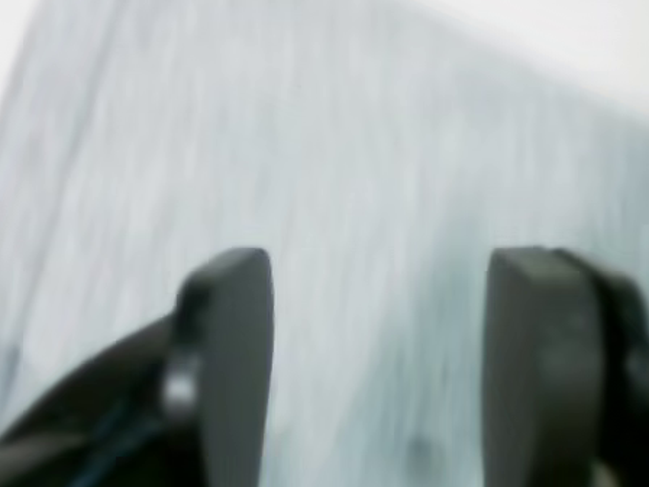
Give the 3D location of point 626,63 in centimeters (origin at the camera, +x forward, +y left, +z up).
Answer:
(26.1, -10.1, 6.0)

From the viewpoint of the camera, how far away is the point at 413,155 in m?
0.237

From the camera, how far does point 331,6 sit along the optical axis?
241mm

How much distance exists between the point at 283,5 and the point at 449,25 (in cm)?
5.1

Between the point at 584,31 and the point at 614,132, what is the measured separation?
0.115 feet

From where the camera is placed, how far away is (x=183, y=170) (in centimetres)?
22.2

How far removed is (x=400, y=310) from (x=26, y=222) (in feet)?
0.330

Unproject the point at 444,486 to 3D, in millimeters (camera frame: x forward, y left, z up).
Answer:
(215, -34, -69)

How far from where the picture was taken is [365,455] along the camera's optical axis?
212 millimetres

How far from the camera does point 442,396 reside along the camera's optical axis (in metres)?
0.221

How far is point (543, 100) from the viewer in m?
0.250

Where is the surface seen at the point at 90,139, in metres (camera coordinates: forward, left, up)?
(0.218, 0.060, 0.026)

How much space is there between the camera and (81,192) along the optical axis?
0.215 meters

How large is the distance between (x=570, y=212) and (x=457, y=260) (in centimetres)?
4.2

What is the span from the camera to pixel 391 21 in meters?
0.245

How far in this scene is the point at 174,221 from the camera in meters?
0.218

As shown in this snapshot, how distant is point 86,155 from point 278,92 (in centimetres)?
5.5

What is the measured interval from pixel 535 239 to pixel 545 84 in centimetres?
5.1
